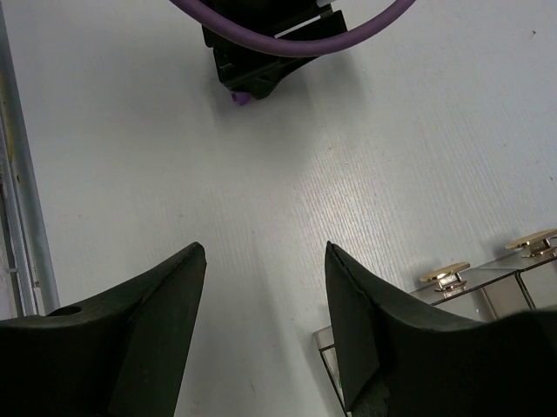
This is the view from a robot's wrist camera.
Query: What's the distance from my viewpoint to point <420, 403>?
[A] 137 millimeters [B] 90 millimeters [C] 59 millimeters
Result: C
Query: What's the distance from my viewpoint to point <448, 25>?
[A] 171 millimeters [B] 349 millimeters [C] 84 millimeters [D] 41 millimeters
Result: B
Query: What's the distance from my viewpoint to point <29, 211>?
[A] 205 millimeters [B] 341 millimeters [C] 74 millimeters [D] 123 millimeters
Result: B
